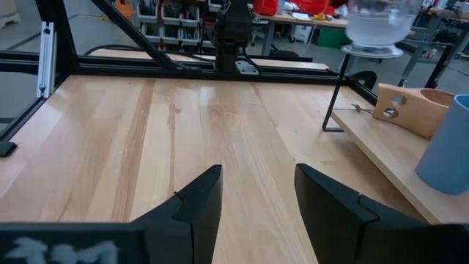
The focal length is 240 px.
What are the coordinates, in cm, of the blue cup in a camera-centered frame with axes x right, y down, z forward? (25.3, 4.5, 28.6)
